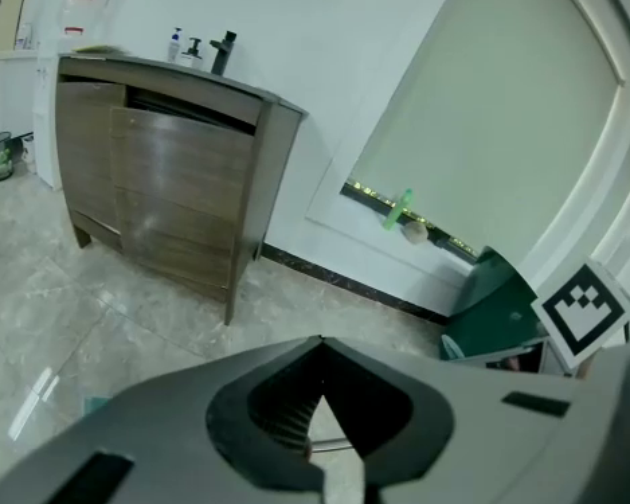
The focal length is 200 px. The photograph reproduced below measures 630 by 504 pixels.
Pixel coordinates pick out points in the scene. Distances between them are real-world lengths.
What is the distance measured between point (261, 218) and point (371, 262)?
66.5 centimetres

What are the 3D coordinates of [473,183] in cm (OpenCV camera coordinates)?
(91.5, -38.2, 94.6)

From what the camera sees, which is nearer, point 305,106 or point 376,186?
point 305,106

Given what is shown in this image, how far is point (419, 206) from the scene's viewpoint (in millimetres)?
1067

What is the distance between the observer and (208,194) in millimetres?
426

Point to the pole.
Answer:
[333,442]

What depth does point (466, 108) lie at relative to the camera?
0.728 meters

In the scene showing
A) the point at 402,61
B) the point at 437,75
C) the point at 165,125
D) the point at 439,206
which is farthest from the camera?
the point at 439,206

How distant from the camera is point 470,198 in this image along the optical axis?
3.272 feet

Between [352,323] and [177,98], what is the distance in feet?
3.681

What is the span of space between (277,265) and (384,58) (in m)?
1.107

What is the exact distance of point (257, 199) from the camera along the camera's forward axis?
53.8cm

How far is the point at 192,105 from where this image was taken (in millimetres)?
325

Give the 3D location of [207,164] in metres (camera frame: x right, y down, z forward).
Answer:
(-0.234, -0.186, 0.385)

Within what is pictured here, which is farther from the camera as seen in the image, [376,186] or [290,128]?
[376,186]

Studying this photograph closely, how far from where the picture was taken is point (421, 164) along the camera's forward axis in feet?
3.059

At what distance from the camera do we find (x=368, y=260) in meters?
1.094

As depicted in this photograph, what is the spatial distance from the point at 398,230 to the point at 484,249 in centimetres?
47.6
